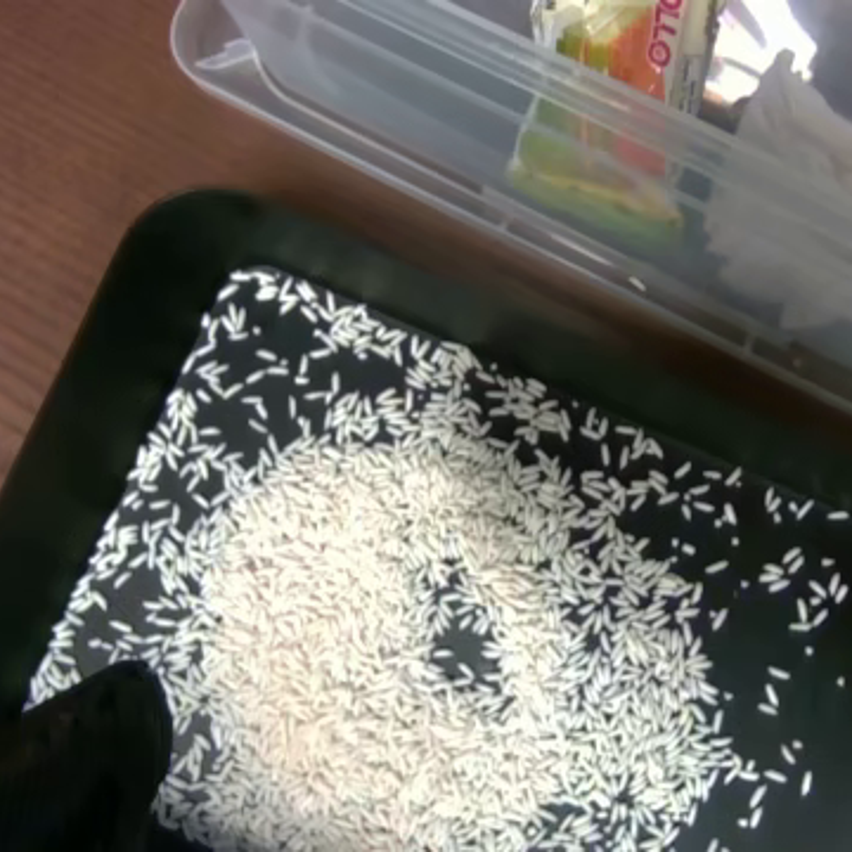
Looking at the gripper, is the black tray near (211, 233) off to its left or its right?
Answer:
Left
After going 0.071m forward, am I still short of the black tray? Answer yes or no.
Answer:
Yes
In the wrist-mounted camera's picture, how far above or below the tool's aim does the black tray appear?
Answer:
0.026m up
